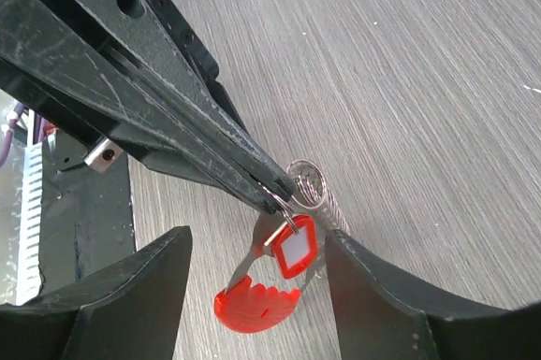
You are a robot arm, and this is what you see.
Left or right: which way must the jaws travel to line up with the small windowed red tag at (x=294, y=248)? right
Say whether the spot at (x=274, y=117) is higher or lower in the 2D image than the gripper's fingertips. higher
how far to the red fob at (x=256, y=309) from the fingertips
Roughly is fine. 2 inches
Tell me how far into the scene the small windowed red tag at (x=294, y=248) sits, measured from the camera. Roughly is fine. 6 inches
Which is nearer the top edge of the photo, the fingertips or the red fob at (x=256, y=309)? the fingertips
